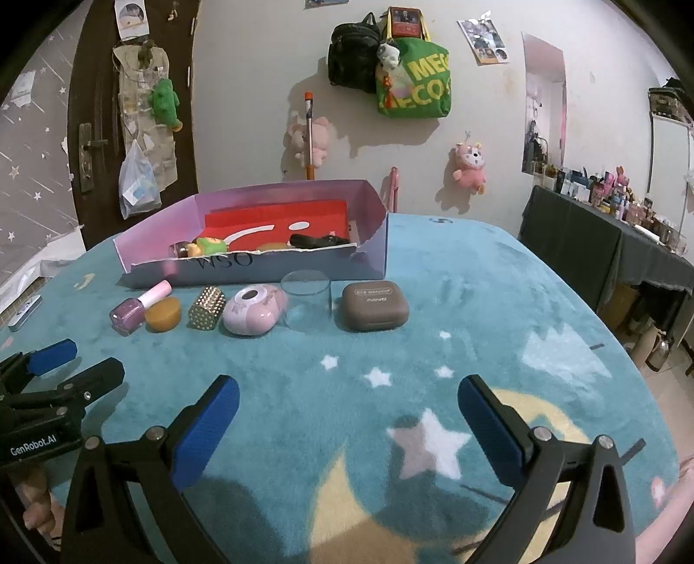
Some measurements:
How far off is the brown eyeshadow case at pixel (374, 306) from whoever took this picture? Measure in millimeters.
196

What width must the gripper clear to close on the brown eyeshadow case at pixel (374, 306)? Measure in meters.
0.05

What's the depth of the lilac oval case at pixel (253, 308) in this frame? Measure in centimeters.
19

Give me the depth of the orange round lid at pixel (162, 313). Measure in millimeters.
192

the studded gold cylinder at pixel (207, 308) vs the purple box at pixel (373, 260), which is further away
purple box

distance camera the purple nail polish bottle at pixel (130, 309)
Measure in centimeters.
19

